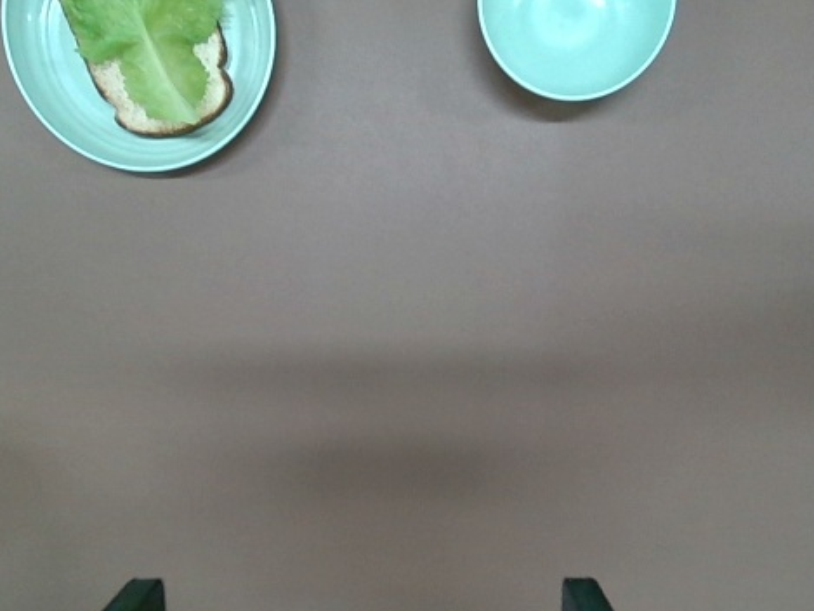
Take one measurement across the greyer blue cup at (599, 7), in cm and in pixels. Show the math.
Physical span ≈ 13.4 cm
Edge pixels: (478, 7), (674, 7)
Span in pixels = 674 - 478 = 196 px
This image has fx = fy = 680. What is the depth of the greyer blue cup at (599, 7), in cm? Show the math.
Depth = focal length × physical span / span in pixels = 680 × 13.4 / 196 = 46.5 cm
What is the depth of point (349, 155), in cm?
52.6
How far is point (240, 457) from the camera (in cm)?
57.0
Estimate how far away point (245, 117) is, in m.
0.500
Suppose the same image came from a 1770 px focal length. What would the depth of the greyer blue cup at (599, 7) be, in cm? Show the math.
Depth = focal length × physical span / span in pixels = 1770 × 13.4 / 196 = 121.0 cm
